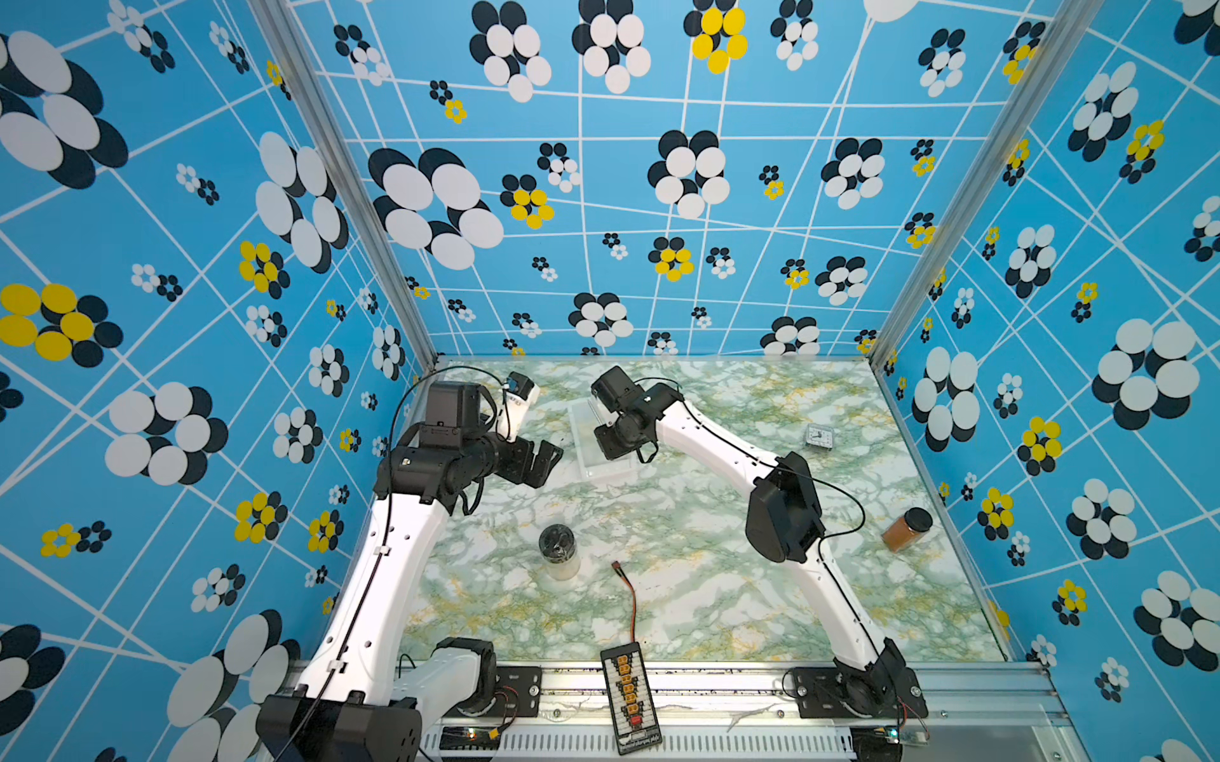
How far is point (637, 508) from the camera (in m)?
0.957
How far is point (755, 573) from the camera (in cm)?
87.3
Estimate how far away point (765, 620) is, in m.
0.823
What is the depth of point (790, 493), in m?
0.640
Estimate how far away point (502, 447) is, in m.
0.634
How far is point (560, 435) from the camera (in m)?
1.073
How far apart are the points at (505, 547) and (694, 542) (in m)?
0.368
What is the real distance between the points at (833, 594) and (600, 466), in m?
0.500
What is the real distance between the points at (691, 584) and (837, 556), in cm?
28.9
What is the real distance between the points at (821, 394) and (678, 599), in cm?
61.7
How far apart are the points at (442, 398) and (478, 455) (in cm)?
9.2
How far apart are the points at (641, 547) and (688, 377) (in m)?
0.460
